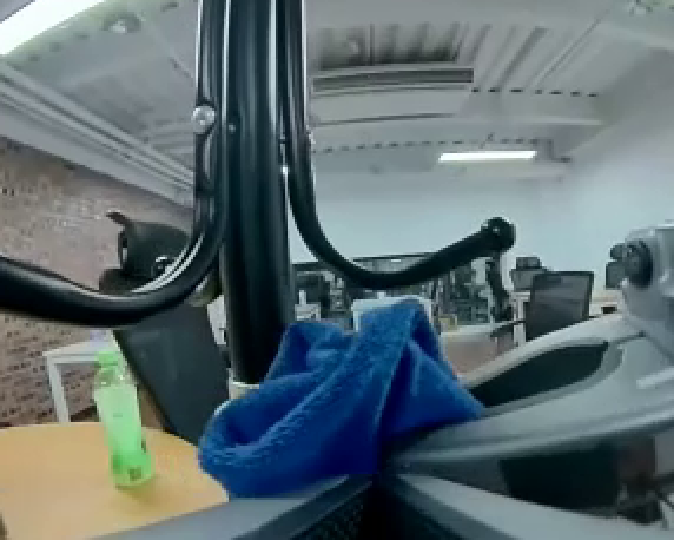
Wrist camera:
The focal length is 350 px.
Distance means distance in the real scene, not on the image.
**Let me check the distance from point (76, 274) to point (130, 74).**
Best guess: 1.91 metres.

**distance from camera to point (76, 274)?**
3.09 metres, roughly.

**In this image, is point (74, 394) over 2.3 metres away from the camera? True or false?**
true

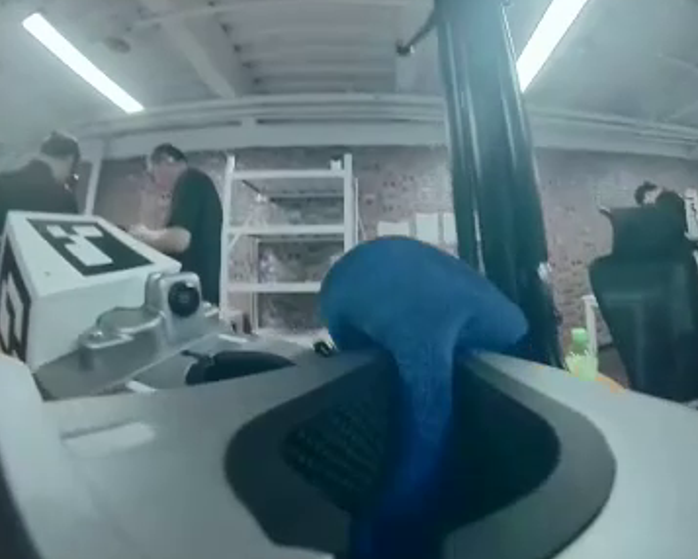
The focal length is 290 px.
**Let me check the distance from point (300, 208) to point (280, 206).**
Best guess: 0.20 metres.

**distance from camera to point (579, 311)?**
2.69 metres, roughly.

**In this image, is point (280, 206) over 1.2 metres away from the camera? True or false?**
true

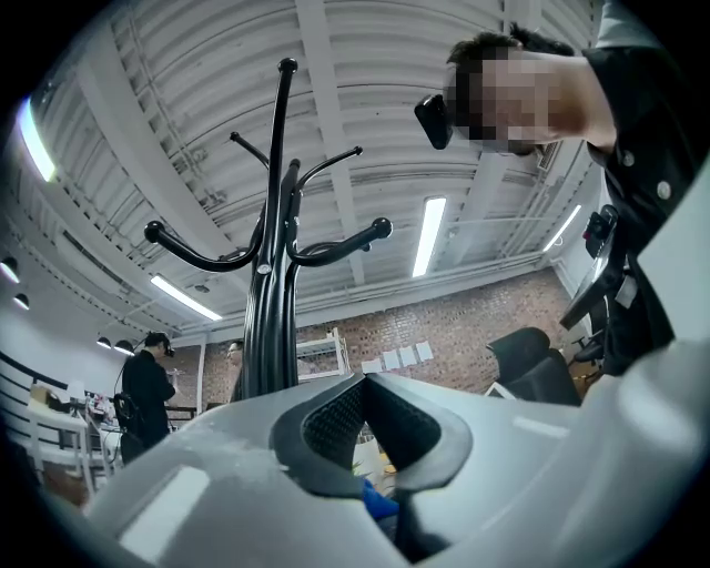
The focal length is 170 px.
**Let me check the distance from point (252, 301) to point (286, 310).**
Best guess: 0.03 metres.

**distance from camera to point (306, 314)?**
3.03 metres, roughly.

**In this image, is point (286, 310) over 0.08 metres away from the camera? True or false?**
true

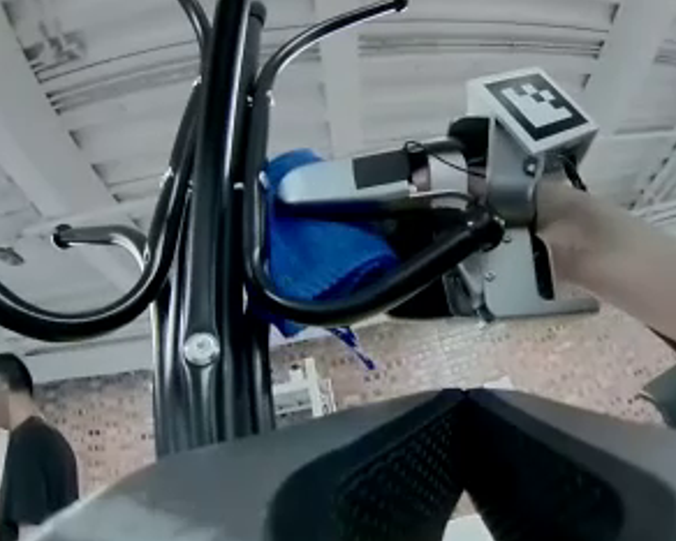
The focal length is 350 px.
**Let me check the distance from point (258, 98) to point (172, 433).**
Best guess: 0.21 metres.

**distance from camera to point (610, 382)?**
2.35 metres, roughly.

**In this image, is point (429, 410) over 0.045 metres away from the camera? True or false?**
true

